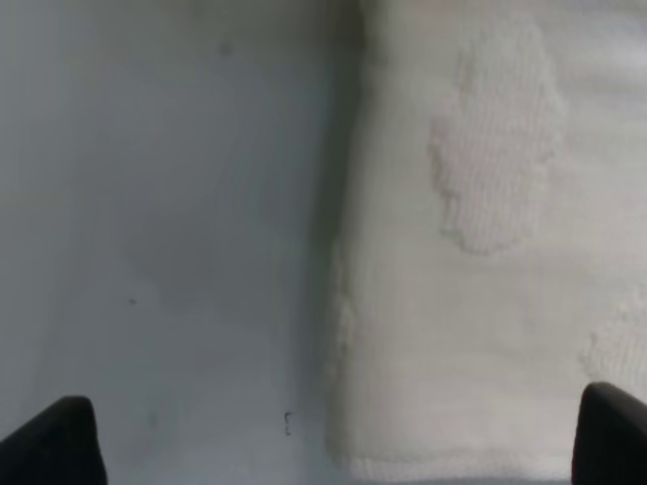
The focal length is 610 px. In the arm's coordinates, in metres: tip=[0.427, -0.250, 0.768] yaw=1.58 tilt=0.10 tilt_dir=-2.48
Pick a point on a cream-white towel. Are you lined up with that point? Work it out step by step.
Cream-white towel: at (490, 293)
Where the gripper would land: (348, 336)
Offset right in the image ≈ 0.035 m
Offset up in the image ≈ 0.008 m
Image right, in the arm's axes = (cos(yaw), sin(yaw)) = (cos(1.58), sin(1.58)) = (-0.009, 1.000)
Image up, in the arm's axes = (-sin(yaw), cos(yaw)) = (-1.000, -0.009)
Move = offset right × image right + offset up × image up = 0.035 × (-0.009, 1.000) + 0.008 × (-1.000, -0.009) = (-0.008, 0.035) m
Goal = tip + move = (0.427, -0.250) + (-0.008, 0.035) = (0.419, -0.215) m
Distance to move = √((-0.008)² + 0.035²) = 0.036 m
Lined up (within 0.02 m)? 0.036 ≥ 0.02, so no
